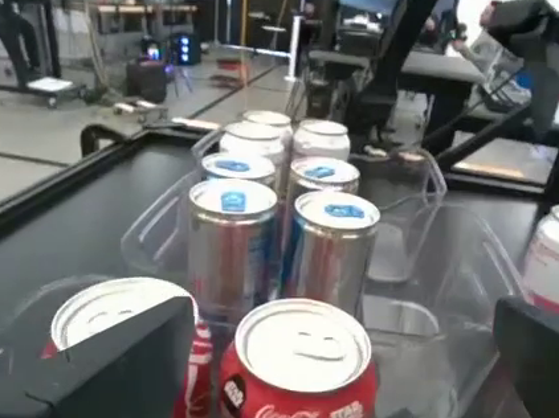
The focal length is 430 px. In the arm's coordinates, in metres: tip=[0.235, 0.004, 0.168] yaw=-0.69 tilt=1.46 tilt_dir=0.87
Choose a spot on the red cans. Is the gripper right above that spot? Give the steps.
Red cans: pixel (301, 384)
Going straight down, the gripper lands: below the picture
Gap right in the picture ~ -0.009 m
Gap up in the picture ~ 0.024 m
Picture right, in the arm's axes = (cos(yaw), sin(yaw)) = (cos(-0.69), sin(-0.69)) = (0.771, -0.637)
Picture up, in the arm's axes = (-sin(yaw), cos(yaw)) = (0.637, 0.771)
Move = gap right * picture right + gap up * picture up = -0.009 * (0.771, -0.637) + 0.024 * (0.637, 0.771) = (0.008, 0.024) m
Target = tip + move = (0.235, 0.004) + (0.008, 0.024) = (0.243, 0.028) m
Distance to move = sqrt(0.008**2 + 0.024**2) = 0.025 m
Lined up (within 0.02 m)? 0.025 >= 0.02, so no
